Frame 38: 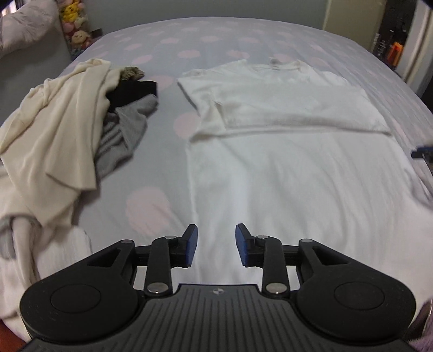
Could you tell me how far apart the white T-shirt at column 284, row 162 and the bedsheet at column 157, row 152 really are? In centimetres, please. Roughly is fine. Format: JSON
{"value_cm": 20}

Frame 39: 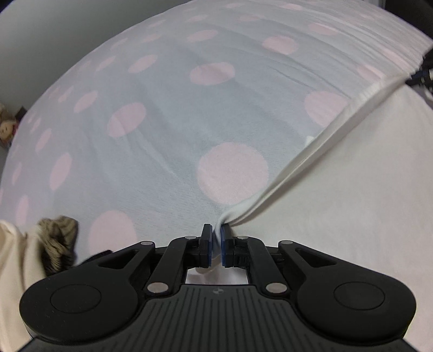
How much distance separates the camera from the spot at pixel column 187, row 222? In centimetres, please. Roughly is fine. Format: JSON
{"value_cm": 18}

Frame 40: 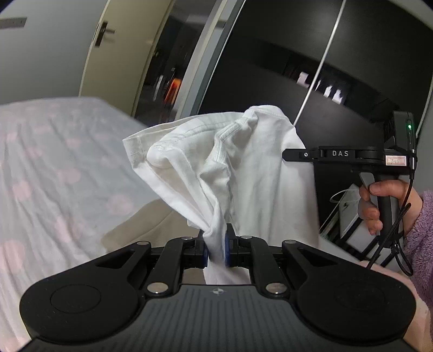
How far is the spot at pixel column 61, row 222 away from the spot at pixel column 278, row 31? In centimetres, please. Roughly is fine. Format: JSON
{"value_cm": 179}

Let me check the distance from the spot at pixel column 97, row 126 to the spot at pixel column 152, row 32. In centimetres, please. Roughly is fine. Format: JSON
{"value_cm": 165}

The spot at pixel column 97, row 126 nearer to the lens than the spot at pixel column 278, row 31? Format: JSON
{"value": true}

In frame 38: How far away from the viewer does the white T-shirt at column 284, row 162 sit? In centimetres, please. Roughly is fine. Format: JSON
{"value_cm": 30}

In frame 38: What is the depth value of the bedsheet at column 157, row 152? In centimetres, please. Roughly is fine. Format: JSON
{"value_cm": 31}

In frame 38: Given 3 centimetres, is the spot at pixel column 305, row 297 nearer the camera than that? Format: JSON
{"value": false}

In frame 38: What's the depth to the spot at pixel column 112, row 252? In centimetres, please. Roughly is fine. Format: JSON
{"value_cm": 8}

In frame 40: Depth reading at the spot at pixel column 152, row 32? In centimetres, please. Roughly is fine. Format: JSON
{"value_cm": 166}

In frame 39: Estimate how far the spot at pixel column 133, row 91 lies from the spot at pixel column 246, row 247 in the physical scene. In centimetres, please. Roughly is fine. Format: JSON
{"value_cm": 32}

